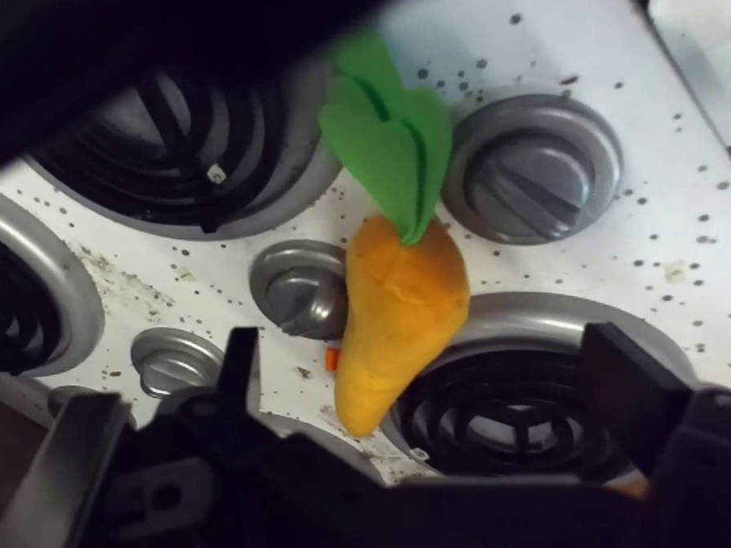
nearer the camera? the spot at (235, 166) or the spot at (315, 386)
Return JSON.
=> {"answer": "spot at (235, 166)"}
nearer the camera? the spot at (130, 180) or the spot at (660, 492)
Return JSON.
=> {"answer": "spot at (660, 492)"}
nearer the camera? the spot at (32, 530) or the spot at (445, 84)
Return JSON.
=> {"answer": "spot at (32, 530)"}
